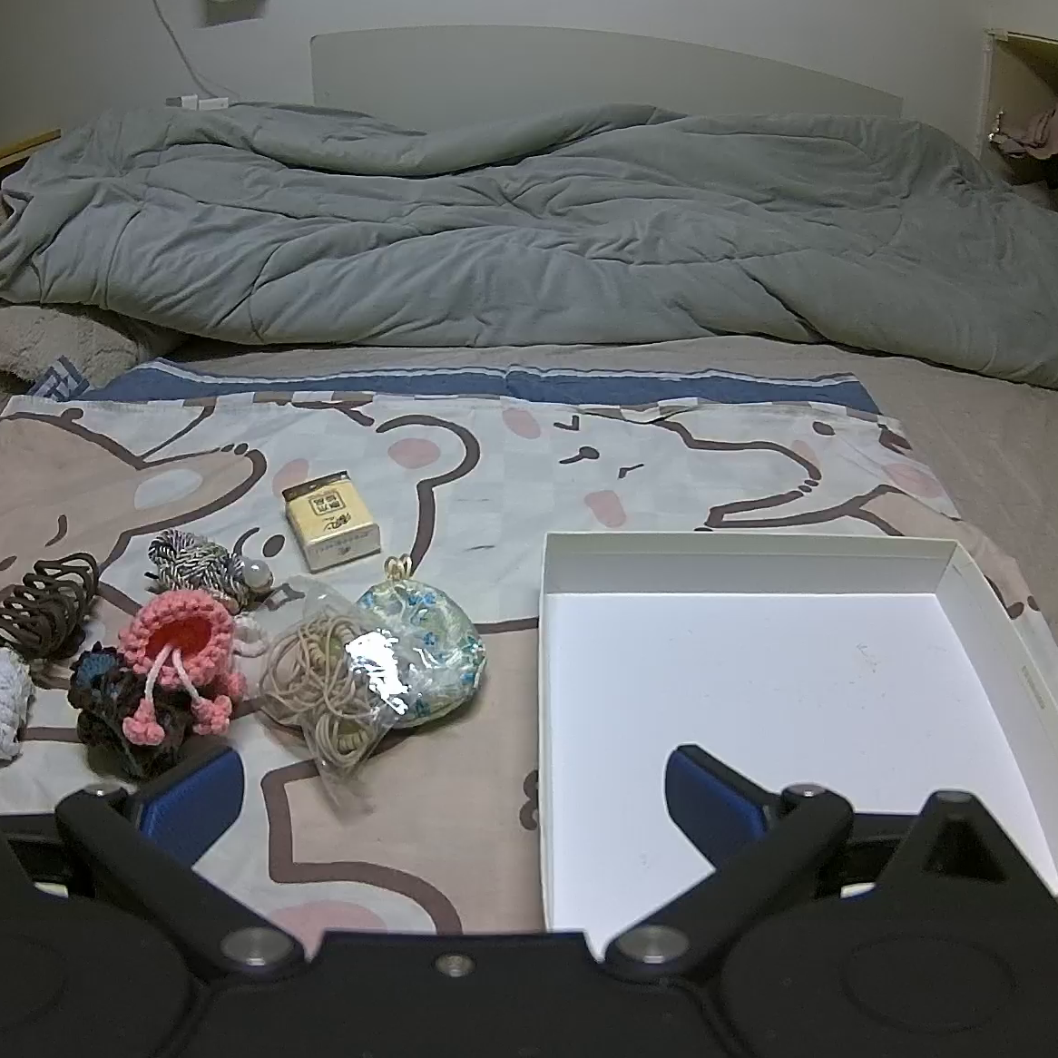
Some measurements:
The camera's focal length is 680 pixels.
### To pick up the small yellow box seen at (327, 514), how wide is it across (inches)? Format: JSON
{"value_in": 2.2}

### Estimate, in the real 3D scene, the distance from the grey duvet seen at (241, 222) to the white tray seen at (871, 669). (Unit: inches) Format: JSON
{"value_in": 33.0}

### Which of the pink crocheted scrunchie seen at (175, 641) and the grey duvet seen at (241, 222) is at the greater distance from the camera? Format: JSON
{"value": "grey duvet"}

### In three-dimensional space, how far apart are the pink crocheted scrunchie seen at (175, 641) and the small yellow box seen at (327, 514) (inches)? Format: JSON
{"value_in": 6.8}

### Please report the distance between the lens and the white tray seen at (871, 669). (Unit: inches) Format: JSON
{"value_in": 14.9}

